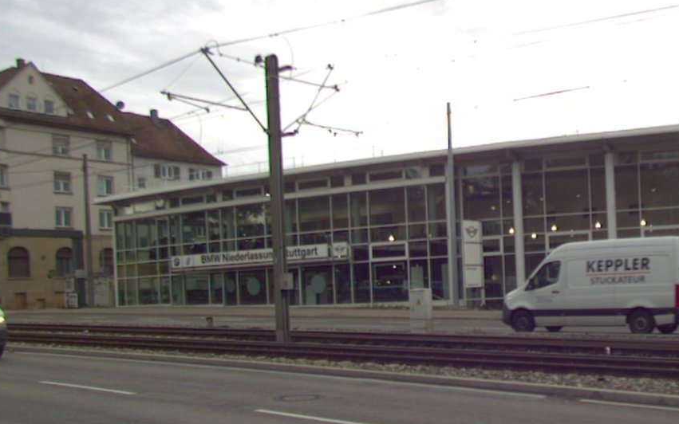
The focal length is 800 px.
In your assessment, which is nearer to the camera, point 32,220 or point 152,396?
point 152,396

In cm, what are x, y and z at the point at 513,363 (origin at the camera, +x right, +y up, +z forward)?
(301, -255, 1343)

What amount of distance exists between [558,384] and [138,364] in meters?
9.88

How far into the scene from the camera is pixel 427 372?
13193 mm

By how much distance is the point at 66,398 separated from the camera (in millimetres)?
12049

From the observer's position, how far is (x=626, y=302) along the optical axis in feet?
65.0

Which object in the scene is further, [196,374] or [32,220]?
[32,220]

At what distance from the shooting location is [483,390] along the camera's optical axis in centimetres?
1138

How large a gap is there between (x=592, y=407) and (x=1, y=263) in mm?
72650

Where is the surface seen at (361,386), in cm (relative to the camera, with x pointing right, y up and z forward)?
(35, -265, 1240)

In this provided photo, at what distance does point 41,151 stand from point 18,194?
436 cm

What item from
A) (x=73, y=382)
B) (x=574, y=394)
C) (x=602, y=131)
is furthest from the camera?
(x=602, y=131)

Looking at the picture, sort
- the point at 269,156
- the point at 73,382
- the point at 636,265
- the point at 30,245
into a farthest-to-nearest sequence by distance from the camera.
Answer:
the point at 30,245 → the point at 269,156 → the point at 636,265 → the point at 73,382

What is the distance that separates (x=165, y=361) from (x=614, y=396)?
1088 cm

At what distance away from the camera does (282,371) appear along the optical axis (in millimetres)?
15114

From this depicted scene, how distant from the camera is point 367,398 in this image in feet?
36.0

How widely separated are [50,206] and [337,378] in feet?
228

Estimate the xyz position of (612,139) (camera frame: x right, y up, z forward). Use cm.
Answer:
(1382, 370, 3918)

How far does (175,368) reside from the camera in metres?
16.4

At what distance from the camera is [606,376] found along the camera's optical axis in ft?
39.8

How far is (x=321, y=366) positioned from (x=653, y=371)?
20.3ft

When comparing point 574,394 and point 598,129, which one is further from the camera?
point 598,129

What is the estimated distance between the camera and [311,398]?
37.2 feet
